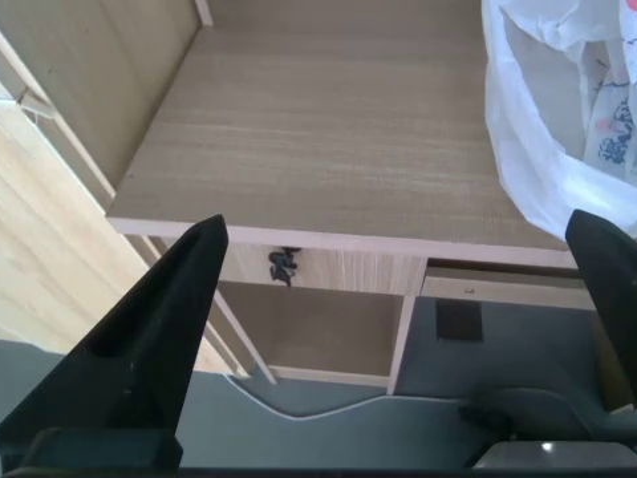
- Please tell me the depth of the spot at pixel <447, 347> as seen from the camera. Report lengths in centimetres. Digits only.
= 108.2
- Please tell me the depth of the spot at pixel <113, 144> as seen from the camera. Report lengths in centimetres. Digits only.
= 48.4
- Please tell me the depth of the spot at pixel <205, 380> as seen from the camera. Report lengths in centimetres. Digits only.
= 109.5
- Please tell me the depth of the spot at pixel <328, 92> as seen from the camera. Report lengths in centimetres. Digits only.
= 53.7
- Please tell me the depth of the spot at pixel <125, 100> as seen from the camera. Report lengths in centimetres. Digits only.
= 49.7
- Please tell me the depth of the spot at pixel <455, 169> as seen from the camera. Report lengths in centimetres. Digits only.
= 45.6
